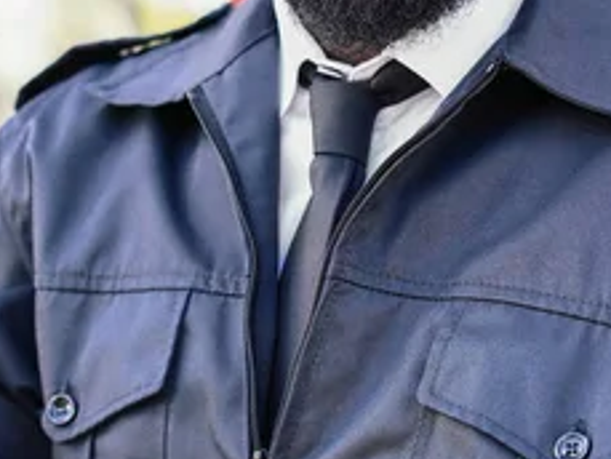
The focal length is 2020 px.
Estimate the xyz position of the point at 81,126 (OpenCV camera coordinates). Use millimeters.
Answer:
(-173, -79, 1556)

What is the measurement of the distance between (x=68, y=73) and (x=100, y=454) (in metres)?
0.36

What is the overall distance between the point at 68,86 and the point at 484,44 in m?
0.38

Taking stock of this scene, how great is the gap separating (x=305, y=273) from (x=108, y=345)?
158 millimetres

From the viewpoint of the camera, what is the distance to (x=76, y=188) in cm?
153

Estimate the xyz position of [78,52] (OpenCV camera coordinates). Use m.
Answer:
(-0.19, -0.15, 1.65)

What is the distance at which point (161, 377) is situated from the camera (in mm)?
1418

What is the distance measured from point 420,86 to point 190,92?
0.18m

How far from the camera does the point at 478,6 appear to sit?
4.63 ft

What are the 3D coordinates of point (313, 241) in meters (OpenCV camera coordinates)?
(0.01, 0.01, 1.40)

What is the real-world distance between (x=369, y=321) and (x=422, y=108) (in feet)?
0.56

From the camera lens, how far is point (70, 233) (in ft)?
4.94

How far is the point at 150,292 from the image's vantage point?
146 centimetres

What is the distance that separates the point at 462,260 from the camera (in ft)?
4.42

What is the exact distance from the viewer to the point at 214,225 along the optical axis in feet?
4.78

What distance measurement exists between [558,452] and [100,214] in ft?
1.37

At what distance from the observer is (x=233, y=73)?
59.3 inches

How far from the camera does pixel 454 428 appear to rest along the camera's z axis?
130cm
